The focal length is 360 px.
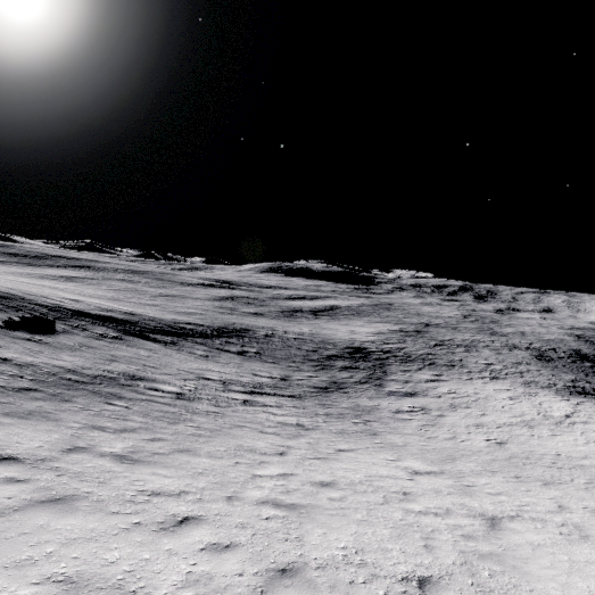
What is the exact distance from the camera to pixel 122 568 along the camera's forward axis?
4818 mm

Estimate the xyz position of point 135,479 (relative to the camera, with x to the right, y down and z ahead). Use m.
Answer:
(-3.44, 3.94, 7.75)

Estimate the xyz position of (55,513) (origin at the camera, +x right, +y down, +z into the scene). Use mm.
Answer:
(-3883, 3507, 5854)

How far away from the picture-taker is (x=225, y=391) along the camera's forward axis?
19.8 metres

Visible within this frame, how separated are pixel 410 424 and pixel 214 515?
1432 cm

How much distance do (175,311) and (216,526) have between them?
133ft

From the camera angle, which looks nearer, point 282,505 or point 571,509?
point 282,505

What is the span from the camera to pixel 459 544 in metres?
6.97

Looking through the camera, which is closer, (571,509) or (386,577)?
(386,577)

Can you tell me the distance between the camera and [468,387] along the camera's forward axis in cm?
2840

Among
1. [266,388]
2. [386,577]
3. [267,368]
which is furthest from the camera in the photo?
[267,368]

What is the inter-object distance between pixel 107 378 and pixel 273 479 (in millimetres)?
11117

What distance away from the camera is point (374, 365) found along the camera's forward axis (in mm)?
33434

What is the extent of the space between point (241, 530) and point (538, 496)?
943 cm

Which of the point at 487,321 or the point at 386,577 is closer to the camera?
the point at 386,577

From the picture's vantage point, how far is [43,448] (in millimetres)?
8426

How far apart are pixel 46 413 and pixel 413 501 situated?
1058 cm

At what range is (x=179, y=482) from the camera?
799cm

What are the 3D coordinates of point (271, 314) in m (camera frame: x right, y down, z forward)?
(-4.07, 3.06, 58.45)

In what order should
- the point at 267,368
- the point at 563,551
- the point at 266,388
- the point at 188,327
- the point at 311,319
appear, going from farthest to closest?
1. the point at 311,319
2. the point at 188,327
3. the point at 267,368
4. the point at 266,388
5. the point at 563,551

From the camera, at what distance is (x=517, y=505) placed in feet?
31.2

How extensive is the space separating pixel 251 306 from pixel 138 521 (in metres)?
58.7

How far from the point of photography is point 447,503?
361 inches
